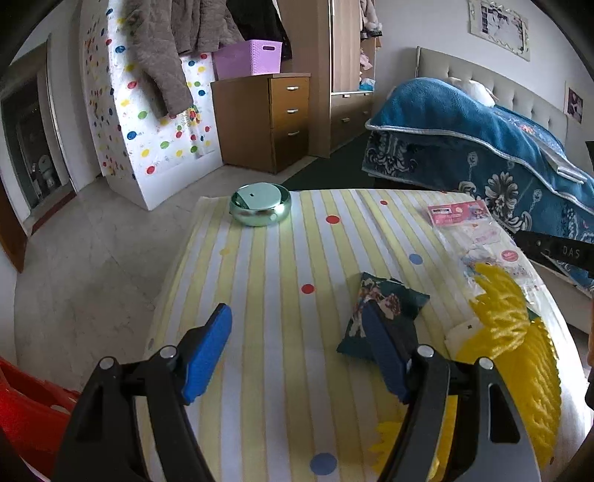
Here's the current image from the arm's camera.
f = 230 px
please estimate depth for the counter at pixel (260, 282)
Approximately 18.0 centimeters
So which is further, the point at (334, 359) or the point at (165, 80)?
The point at (165, 80)
Is it the point at (297, 107) or the point at (221, 158) that's closer to the camera?
The point at (297, 107)
Tell me how far it is between the counter at pixel (260, 282) and the point at (334, 359).
Approximately 8.4 centimeters
Tell me how far into the scene the point at (240, 96) sits, measured from the camera.
Approximately 99.9 centimeters
Judge whether the point at (200, 65) lies more than 200 centimeters away from the camera.
No
How far into the scene is the point at (252, 380), counting from the camera?
Approximately 12.2 centimeters
